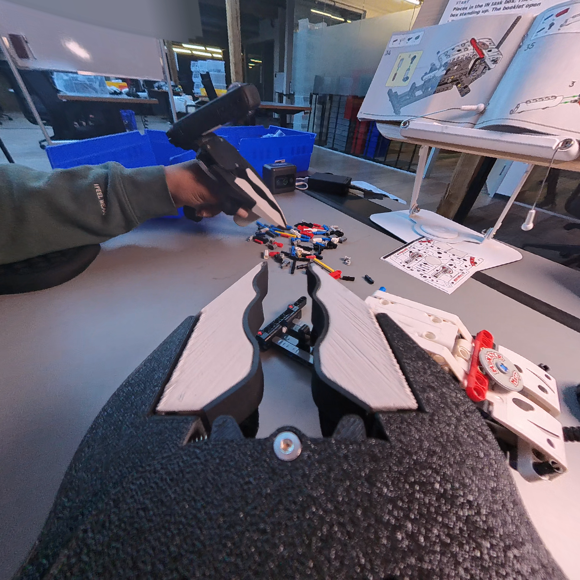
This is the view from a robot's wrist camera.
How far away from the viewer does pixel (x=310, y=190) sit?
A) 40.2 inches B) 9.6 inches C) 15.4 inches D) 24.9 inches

D

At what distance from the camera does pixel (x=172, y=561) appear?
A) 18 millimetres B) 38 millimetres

B

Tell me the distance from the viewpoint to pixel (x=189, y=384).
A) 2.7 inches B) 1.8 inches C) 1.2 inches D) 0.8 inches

A

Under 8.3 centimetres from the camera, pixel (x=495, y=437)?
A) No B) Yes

A

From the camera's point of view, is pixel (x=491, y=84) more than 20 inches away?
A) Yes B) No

B

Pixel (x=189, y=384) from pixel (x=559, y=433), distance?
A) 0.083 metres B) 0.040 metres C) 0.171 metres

C

